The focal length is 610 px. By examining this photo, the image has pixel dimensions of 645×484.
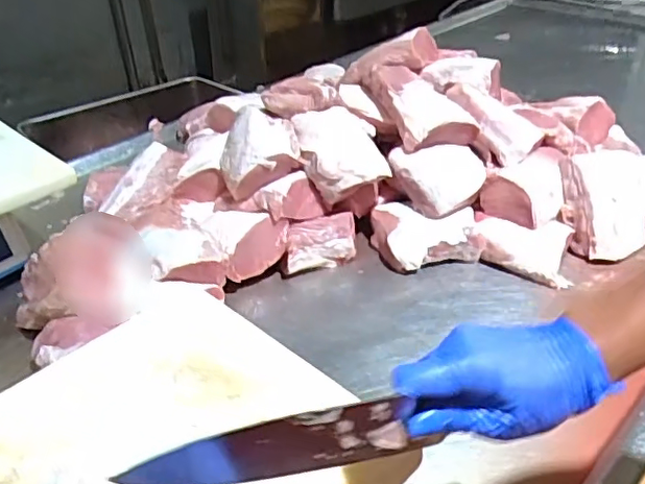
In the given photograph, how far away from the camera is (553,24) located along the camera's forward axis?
2.249m

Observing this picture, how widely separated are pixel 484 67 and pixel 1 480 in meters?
0.959

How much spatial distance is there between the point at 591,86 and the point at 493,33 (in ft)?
2.117

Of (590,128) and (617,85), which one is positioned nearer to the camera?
(590,128)

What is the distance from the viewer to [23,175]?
0.938 metres

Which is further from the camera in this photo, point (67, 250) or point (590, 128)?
point (590, 128)

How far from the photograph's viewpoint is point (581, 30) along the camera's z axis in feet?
7.585

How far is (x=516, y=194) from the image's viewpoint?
933 millimetres

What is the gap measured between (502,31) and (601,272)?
4.537ft

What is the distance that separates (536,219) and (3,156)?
2.804 ft

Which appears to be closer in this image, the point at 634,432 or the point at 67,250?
the point at 634,432

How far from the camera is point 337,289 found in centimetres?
93.0

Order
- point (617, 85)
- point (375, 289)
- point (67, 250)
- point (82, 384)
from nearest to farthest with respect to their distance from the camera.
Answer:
point (82, 384)
point (67, 250)
point (375, 289)
point (617, 85)

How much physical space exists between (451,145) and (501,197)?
0.392 ft

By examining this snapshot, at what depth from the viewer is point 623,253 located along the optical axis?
92.3 cm

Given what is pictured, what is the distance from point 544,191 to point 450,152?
158mm

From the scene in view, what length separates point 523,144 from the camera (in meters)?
0.978

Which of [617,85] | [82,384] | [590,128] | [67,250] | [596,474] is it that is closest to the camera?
[82,384]

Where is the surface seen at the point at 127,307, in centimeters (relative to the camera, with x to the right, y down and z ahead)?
(-26.2, 8.8, 81.6)

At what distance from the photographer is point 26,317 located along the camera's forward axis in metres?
0.847

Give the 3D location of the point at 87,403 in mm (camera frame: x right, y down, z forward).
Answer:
(-202, 138, 519)

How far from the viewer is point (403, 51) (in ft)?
3.501

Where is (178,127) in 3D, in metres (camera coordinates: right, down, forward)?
(-0.336, -0.267, 1.417)
